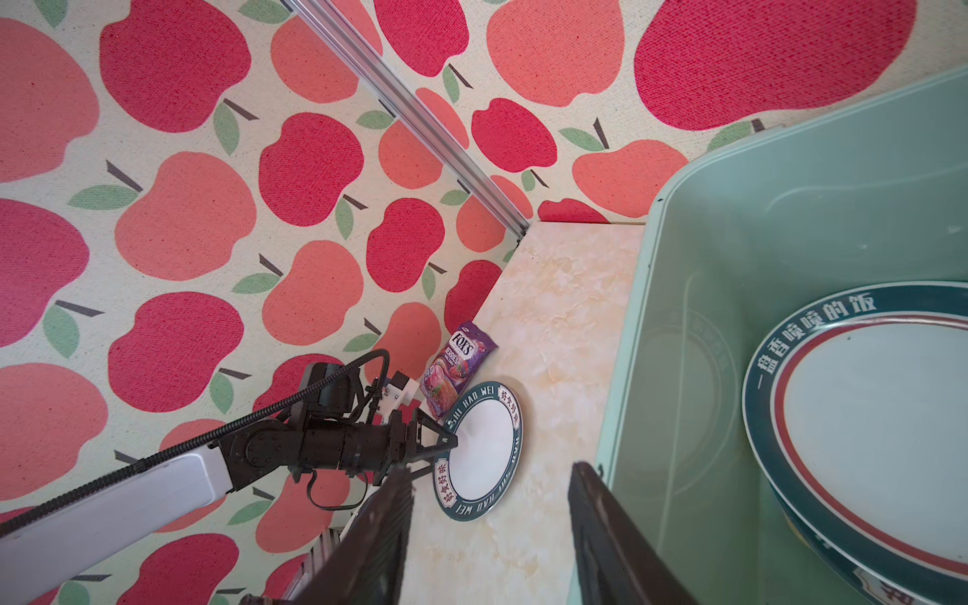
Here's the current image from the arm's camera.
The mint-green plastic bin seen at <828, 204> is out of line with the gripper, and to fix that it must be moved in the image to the left.
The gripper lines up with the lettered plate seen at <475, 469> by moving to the left.
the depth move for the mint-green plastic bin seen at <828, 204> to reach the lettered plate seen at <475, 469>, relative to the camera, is farther
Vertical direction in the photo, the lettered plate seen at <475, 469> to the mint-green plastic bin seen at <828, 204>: up.
